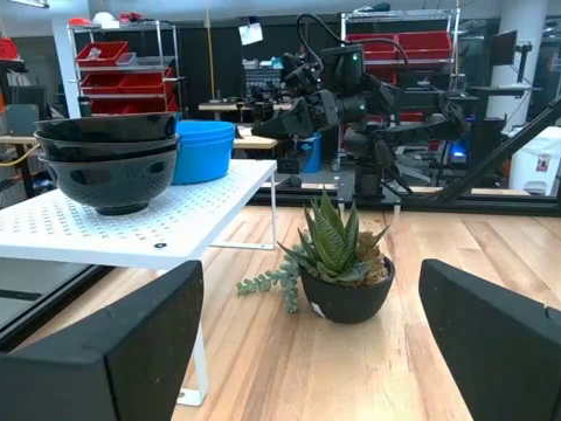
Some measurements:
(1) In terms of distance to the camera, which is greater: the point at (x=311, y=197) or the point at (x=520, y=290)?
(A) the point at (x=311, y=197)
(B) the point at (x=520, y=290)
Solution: (A)
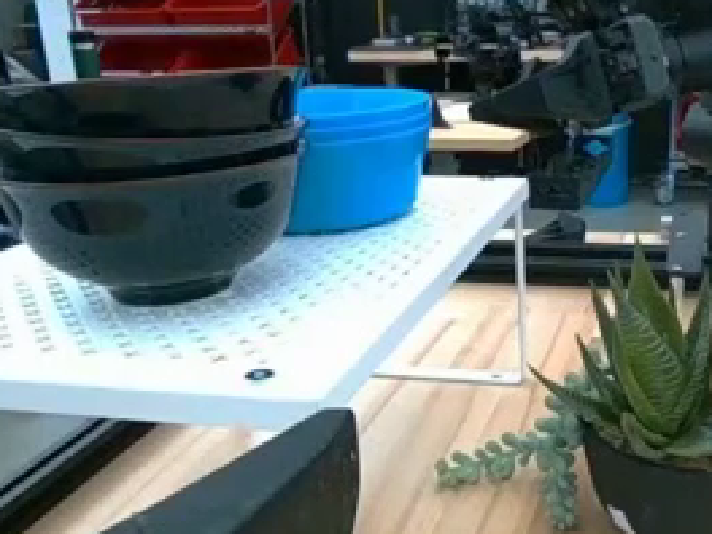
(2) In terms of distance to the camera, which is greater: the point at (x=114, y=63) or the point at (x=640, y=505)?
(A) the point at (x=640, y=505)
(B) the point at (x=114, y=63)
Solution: (B)
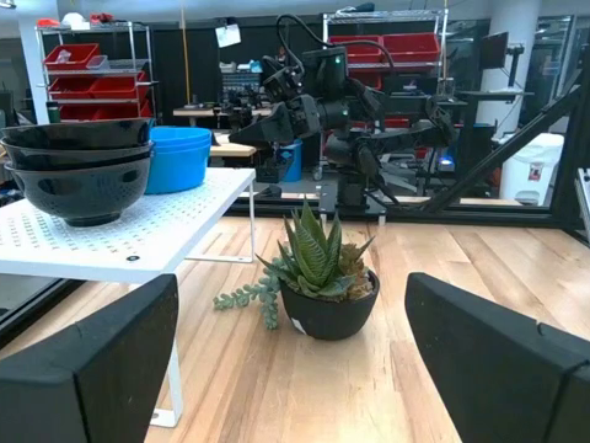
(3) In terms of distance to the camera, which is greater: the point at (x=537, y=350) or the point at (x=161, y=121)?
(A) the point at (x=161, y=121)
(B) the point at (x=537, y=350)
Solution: (A)
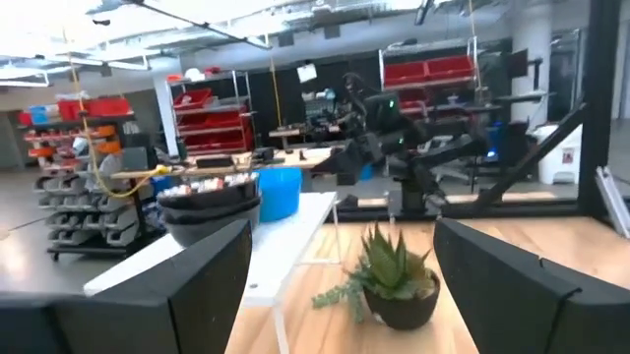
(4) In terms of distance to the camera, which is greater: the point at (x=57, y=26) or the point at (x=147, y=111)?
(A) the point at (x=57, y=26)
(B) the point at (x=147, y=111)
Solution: (B)
